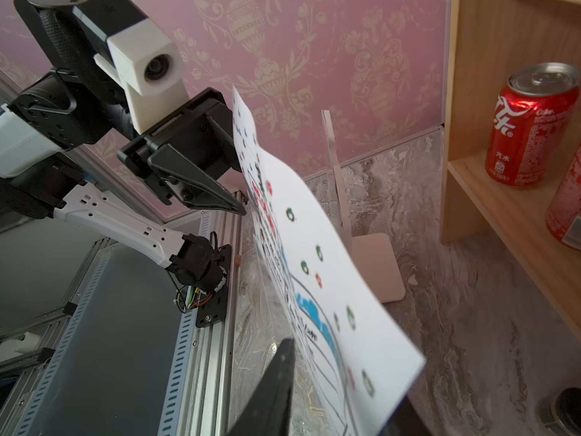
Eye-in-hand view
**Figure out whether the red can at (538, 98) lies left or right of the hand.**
Right.

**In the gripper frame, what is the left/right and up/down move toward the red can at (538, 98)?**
Right 195 millimeters; up 71 millimeters.

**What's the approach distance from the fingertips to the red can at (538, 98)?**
About 188 millimeters.

